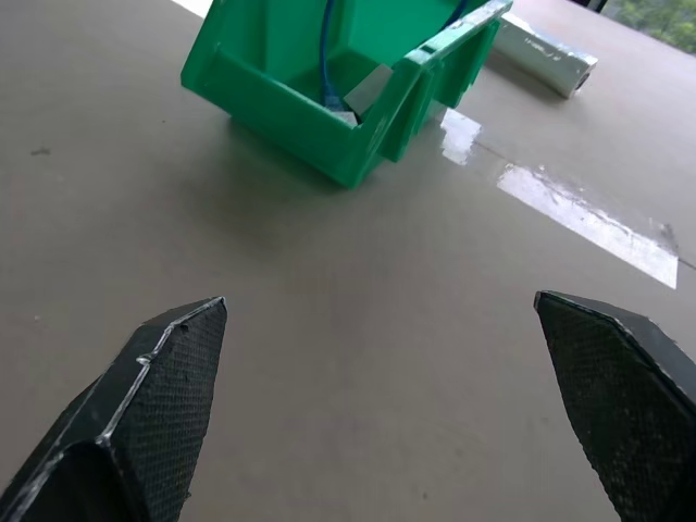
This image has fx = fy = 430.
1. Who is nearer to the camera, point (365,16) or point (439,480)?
Going with point (439,480).
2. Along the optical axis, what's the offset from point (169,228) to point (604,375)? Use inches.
Depth difference is -5.4 in.
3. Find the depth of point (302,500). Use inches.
The depth is 5.8 in.
